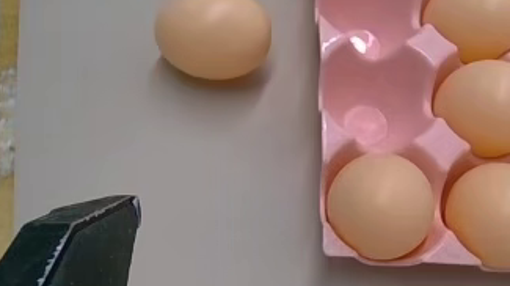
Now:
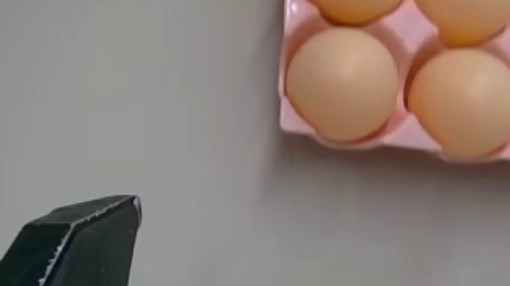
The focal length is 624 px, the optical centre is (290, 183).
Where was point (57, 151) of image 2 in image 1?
hidden
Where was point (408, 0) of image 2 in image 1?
[438, 119]
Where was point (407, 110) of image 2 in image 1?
[444, 226]
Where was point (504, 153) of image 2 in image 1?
out of view
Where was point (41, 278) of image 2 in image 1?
on the gripper
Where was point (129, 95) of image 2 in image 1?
[181, 223]
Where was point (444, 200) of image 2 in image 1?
out of view
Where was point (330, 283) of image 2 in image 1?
out of view
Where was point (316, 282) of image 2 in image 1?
out of view
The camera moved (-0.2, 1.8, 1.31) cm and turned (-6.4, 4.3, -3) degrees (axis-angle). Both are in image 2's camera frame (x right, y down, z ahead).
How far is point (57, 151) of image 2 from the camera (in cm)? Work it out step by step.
Same point in image 1: hidden, so can't triangulate
Estimated depth ≈ 21.1 cm
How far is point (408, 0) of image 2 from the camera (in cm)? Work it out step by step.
Same point in image 1: (438, 119)
Lens distortion: small
Without the rotation = (438, 119) rotated by (6.4, -4.3, 3) degrees = (396, 56)
Shift in y = 56 - 0 = 56 px
Pixels from centre = 56 - 183 = -127 px
Depth = (focal length × move down - pixels from centre × move ahead) / shift = (624 × 1.8 - (-127) × 1.31) / 56 = (1123.2 - (-166.37)) / 56 = 1289.57 / 56 = 23.0 cm
